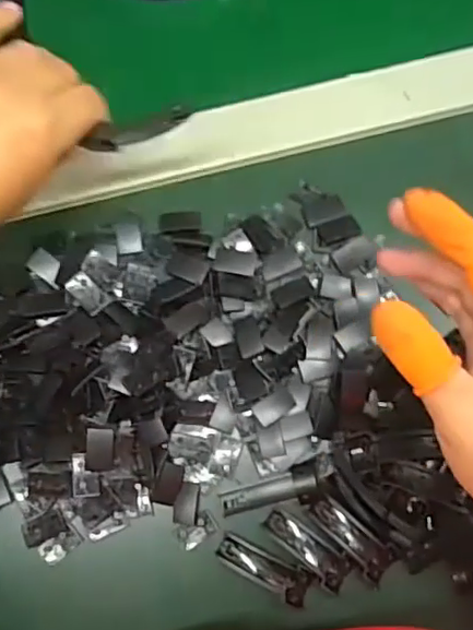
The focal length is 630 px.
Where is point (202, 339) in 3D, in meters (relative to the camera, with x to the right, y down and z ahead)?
(-0.021, 0.016, 0.388)

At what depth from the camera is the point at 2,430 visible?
0.374 m

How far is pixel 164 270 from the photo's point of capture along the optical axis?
40.6cm

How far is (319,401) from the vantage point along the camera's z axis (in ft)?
1.253

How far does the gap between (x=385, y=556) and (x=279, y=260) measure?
0.192m

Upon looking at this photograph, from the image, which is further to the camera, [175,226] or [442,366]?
[175,226]

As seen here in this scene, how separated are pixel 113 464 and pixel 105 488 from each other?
0.050ft

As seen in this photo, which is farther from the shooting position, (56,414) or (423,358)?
(56,414)

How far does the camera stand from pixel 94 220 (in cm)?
41.7

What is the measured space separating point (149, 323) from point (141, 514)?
0.117 metres

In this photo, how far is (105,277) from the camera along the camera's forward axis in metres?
0.399

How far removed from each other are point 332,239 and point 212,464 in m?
0.161

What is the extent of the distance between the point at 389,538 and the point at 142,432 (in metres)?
0.159

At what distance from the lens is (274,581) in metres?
0.357

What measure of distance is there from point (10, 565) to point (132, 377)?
5.28 inches

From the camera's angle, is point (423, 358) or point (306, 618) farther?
point (306, 618)

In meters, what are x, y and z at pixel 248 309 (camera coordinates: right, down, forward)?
(0.007, -0.002, 0.401)

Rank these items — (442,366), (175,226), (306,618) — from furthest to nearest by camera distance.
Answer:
(175,226), (306,618), (442,366)

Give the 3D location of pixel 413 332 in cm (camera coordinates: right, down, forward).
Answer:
(7.3, 0.8, 26.3)

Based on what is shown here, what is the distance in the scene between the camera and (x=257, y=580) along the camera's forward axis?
0.358 meters

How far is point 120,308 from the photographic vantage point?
15.51 inches

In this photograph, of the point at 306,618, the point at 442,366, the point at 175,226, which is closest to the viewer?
the point at 442,366

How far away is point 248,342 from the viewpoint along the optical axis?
0.386 metres
